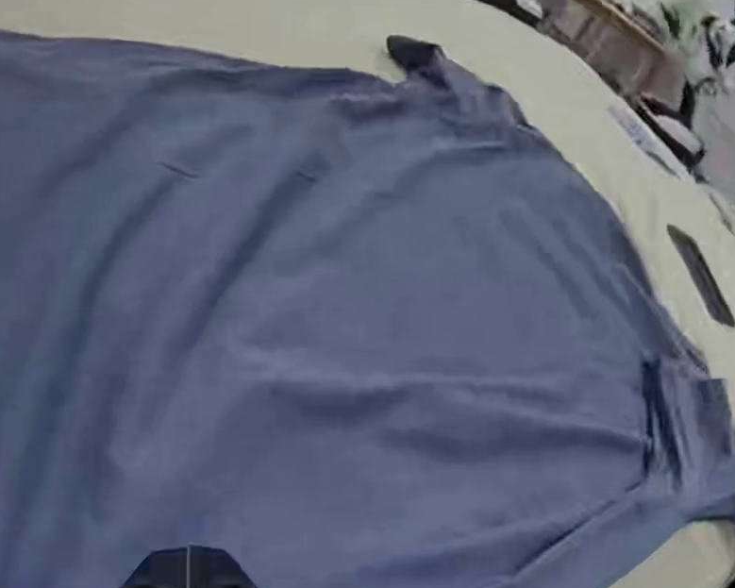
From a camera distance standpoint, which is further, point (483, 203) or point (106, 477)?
point (483, 203)

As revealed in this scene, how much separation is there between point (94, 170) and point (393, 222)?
0.202 metres

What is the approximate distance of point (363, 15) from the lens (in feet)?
2.305

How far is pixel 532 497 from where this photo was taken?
0.289 meters

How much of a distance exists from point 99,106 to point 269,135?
12.0 cm

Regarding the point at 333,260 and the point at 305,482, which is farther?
the point at 333,260

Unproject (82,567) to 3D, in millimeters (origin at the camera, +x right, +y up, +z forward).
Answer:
(-93, -97, 152)

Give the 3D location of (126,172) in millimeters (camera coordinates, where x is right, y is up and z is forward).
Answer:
(-135, 73, 283)

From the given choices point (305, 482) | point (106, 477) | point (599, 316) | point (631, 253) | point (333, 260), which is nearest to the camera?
point (106, 477)

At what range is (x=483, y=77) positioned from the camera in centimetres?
74.6

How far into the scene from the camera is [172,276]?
10.01 inches

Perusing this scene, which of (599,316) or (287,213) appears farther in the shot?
(599,316)

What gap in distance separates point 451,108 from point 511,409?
0.346 m

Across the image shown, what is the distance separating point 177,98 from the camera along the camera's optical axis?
1.122 feet

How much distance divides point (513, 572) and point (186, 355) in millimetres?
199

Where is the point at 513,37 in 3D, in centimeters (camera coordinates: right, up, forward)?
(35.0, 54.2, 109.4)

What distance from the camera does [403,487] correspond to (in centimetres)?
24.9

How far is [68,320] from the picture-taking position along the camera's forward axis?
207 mm

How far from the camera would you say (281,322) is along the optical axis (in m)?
0.273

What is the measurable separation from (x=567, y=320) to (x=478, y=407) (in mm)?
156

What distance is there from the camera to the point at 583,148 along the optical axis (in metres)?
0.764

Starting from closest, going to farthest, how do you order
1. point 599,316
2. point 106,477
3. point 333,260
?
point 106,477, point 333,260, point 599,316

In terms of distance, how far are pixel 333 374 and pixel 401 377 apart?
0.041 m
